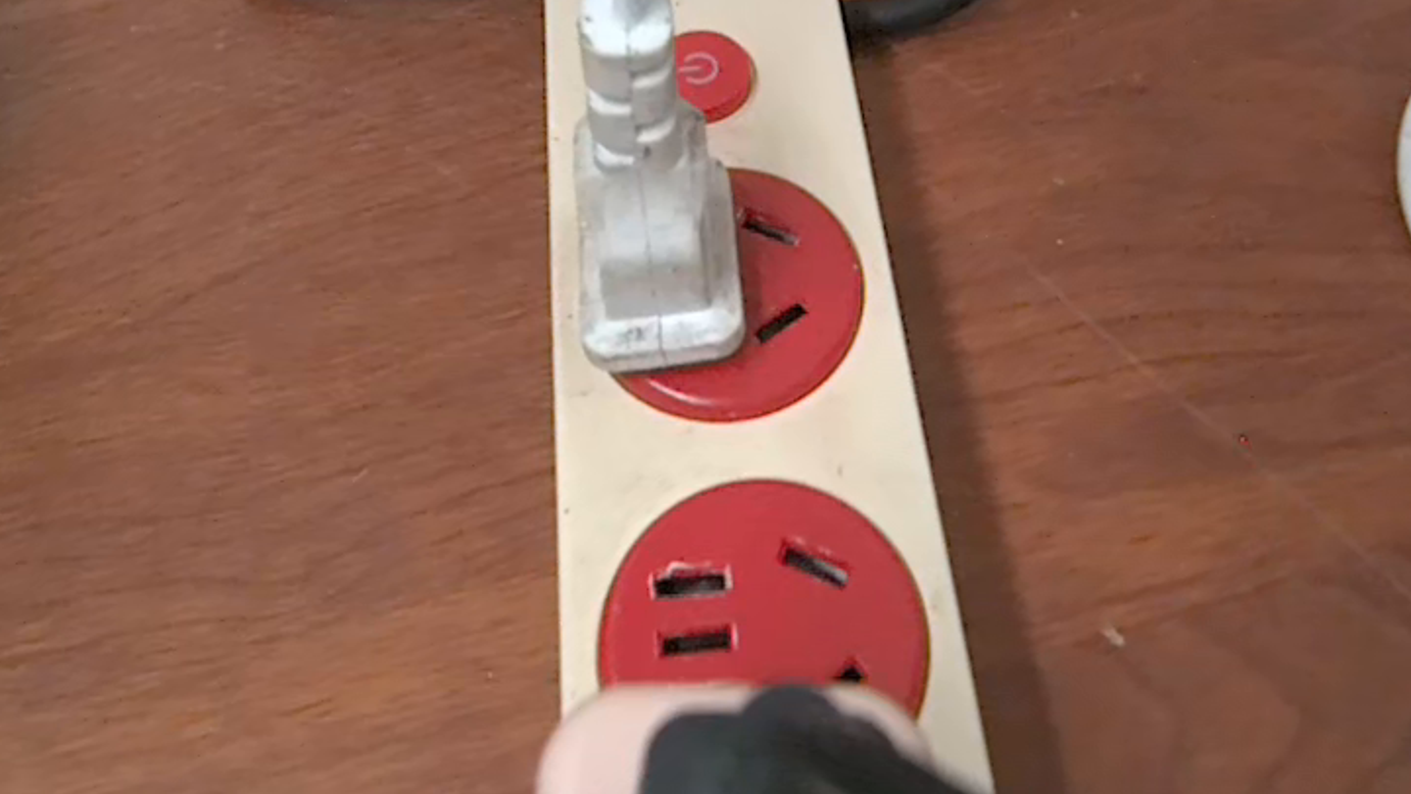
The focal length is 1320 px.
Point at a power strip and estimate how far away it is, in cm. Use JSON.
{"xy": [763, 451], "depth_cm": 15.8}
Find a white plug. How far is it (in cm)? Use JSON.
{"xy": [659, 263], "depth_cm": 15.7}
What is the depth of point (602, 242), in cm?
15.8
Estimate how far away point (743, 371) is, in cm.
16.4
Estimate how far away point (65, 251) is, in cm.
21.1
